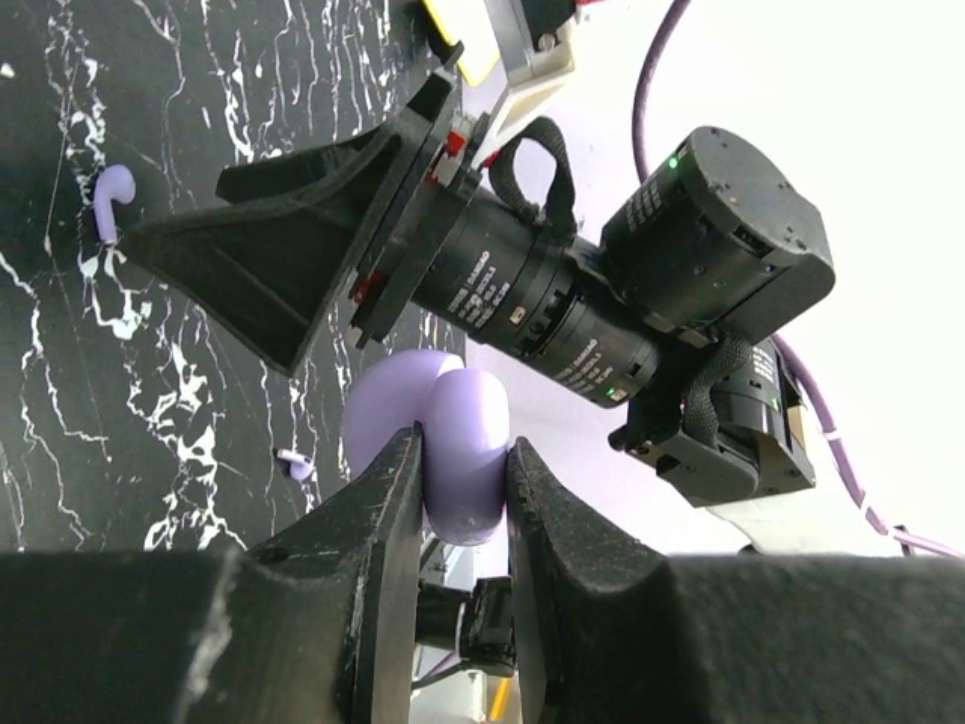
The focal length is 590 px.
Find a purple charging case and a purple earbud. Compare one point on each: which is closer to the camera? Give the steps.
Purple charging case: at (450, 445), depth ≈ 13.1 cm
Purple earbud: at (104, 202), depth ≈ 24.4 cm
Compare the depths: 13.1 < 24.4
Answer: purple charging case
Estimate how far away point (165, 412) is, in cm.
29.0
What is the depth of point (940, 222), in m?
0.64
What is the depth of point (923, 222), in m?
0.64
